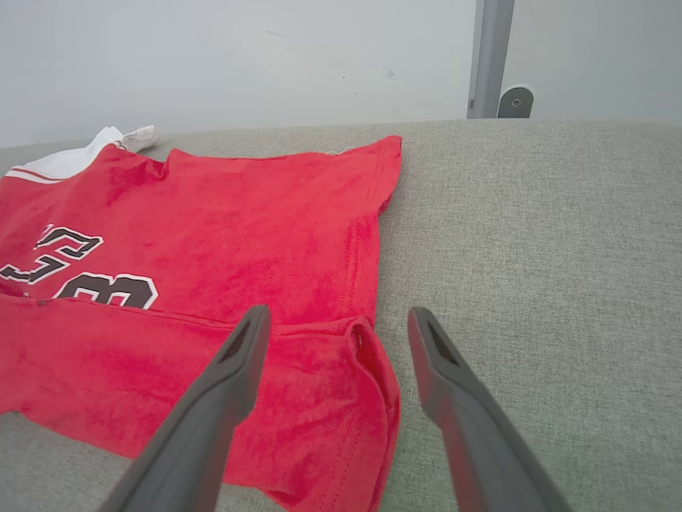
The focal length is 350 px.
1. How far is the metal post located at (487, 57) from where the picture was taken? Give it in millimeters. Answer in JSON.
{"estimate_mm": 467}
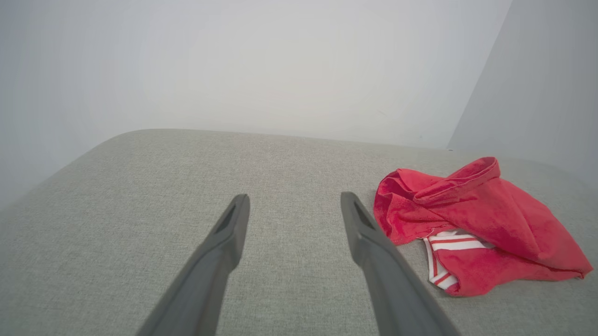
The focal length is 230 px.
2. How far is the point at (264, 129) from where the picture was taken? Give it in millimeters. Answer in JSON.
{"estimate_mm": 714}
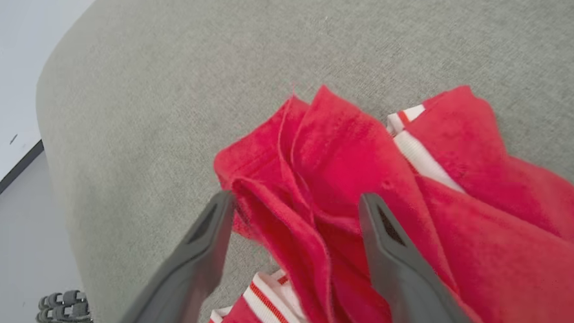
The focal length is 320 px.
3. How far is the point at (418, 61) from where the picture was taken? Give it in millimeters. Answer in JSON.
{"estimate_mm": 192}
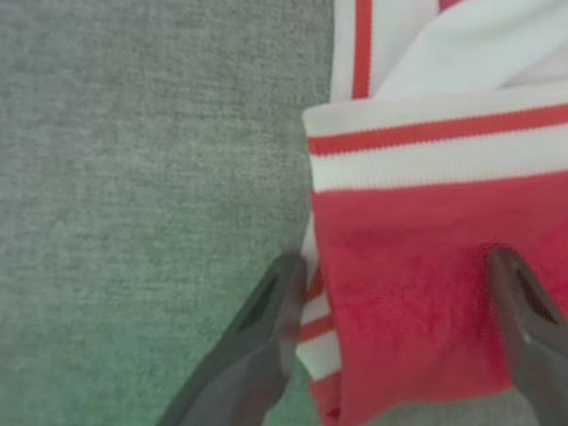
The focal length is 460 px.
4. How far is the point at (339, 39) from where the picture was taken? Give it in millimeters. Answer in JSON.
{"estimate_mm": 106}
